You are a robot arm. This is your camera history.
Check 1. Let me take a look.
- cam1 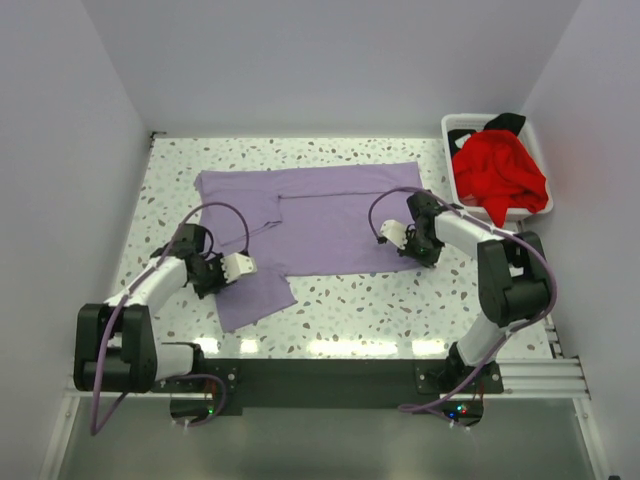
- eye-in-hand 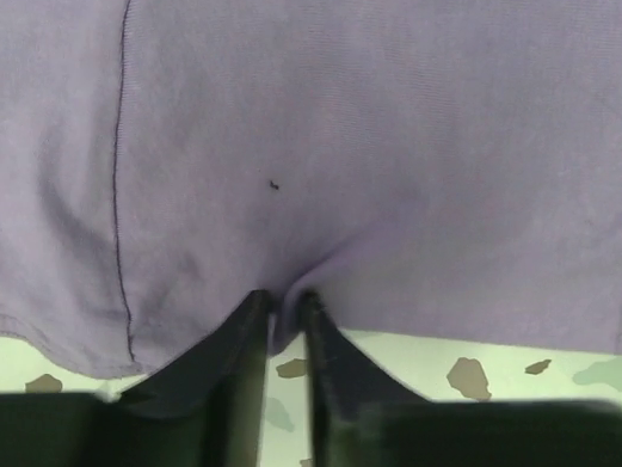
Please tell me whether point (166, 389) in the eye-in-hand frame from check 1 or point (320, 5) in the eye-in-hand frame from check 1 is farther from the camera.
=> point (320, 5) in the eye-in-hand frame from check 1
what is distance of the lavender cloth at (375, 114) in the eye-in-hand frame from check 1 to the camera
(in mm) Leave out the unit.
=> 117
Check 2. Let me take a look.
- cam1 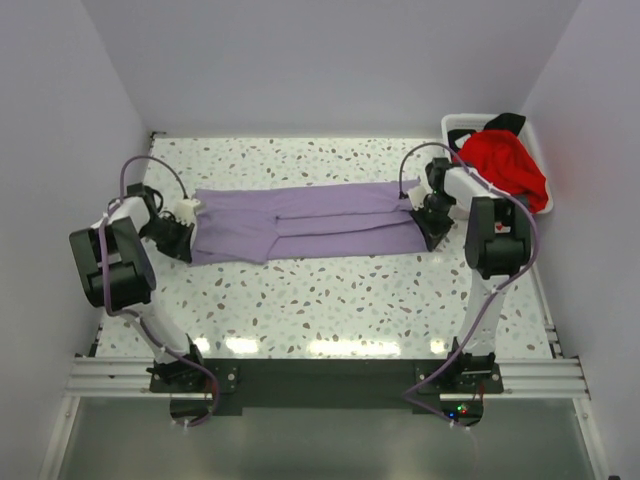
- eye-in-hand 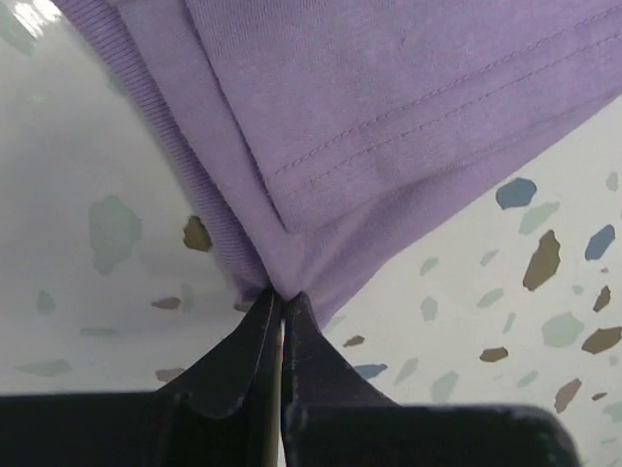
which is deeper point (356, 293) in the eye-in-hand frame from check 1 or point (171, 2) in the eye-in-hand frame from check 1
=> point (356, 293) in the eye-in-hand frame from check 1
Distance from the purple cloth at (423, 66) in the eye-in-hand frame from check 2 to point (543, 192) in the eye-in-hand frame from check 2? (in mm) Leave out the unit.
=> 72
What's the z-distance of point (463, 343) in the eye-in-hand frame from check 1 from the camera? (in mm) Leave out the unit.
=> 152
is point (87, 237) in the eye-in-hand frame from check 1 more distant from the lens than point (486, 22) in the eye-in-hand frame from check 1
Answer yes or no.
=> Yes.
